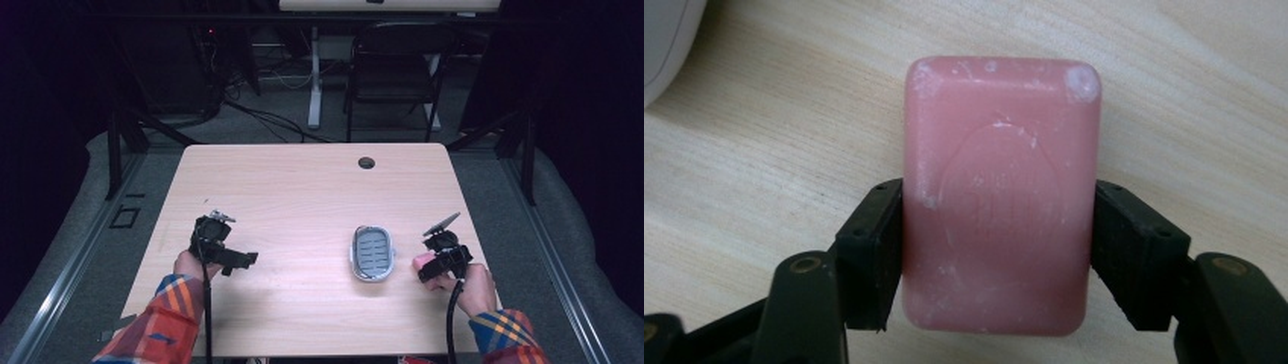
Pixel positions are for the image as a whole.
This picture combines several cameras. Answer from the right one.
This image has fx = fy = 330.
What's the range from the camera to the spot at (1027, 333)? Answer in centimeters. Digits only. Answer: 8.4
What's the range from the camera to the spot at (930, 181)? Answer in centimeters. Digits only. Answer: 7.9
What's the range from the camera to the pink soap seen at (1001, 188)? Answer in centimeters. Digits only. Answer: 7.8
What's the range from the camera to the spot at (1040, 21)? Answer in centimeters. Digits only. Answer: 10.9
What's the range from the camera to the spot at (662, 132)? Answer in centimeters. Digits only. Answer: 11.6
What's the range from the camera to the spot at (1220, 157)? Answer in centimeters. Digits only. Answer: 11.2
